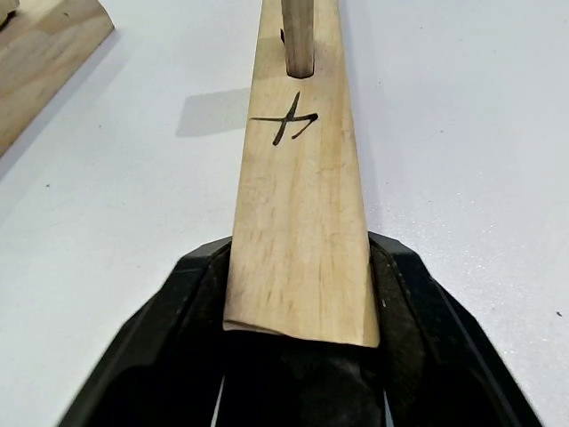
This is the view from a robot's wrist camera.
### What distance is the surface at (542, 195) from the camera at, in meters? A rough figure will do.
From the viewpoint of this photo, the surface at (542, 195) is 0.10 m away.

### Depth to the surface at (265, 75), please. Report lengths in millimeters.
The distance between the lens and the surface at (265, 75) is 116 mm.

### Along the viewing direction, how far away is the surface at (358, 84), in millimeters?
The surface at (358, 84) sits 130 mm from the camera.

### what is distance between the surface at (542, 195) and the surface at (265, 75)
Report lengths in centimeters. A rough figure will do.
Taking depth into account, the surface at (542, 195) and the surface at (265, 75) are 12 cm apart.

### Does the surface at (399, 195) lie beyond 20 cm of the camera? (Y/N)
N

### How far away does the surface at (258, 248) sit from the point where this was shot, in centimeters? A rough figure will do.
Measured from the camera, the surface at (258, 248) is 8 cm away.

